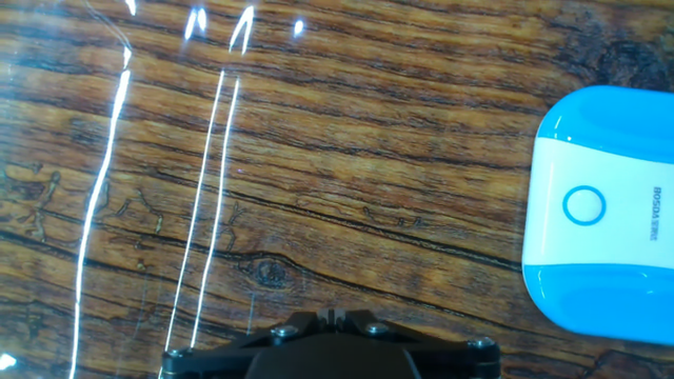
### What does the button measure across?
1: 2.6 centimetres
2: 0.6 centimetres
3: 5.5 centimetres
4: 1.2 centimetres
1: 2.6 centimetres

